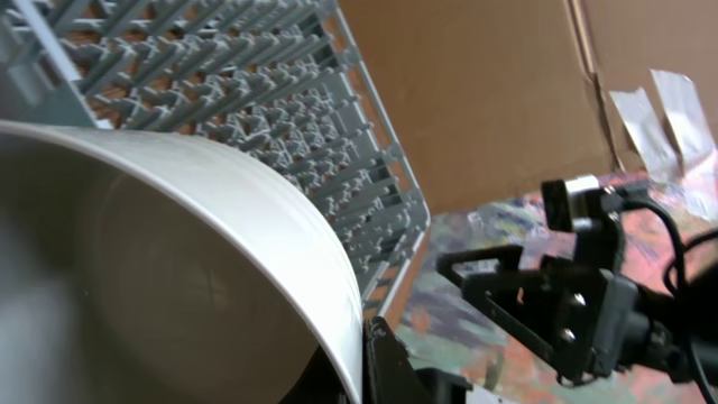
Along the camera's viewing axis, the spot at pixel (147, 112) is 37.6 cm out.
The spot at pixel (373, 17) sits 78.5 cm from the camera.
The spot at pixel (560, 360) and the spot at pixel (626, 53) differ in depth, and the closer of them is the spot at pixel (560, 360).
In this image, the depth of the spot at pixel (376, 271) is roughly 57.9 cm.
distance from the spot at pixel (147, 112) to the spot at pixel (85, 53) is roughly 7.0 cm
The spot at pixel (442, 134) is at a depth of 84.5 cm.
